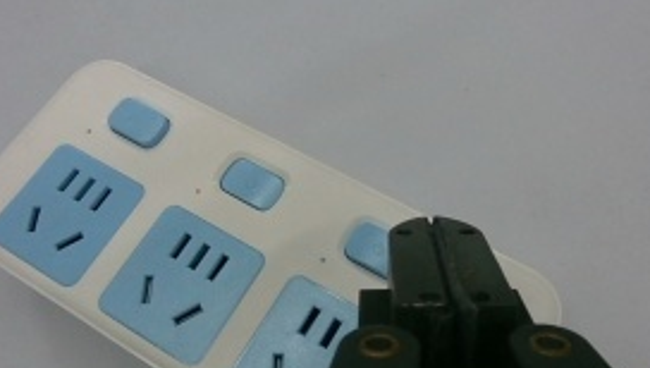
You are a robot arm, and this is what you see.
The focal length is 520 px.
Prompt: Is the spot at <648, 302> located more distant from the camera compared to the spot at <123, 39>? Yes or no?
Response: no

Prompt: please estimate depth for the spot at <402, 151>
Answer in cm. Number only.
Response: 18.4

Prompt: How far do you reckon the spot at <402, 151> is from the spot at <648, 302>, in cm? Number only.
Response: 9.6

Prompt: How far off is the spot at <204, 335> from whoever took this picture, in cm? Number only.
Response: 13.6

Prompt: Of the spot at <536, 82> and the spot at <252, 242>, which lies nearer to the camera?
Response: spot at <252, 242>

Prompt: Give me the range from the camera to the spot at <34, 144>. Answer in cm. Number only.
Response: 17.0

